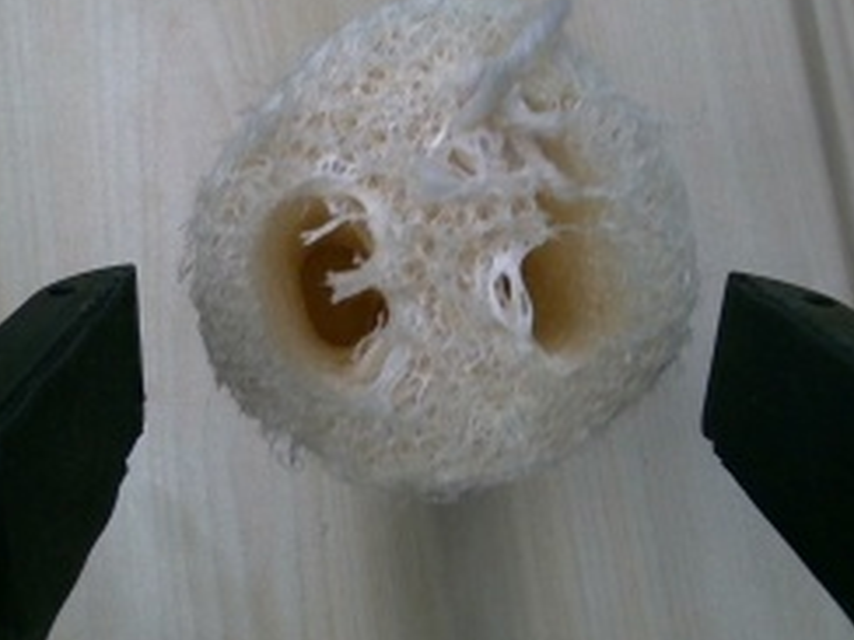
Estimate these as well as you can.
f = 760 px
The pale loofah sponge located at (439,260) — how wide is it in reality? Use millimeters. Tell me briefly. The estimated width of the pale loofah sponge located at (439,260) is 60 millimeters.
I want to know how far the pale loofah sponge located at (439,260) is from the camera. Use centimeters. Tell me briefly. The camera is separated from the pale loofah sponge located at (439,260) by 9.1 centimeters.
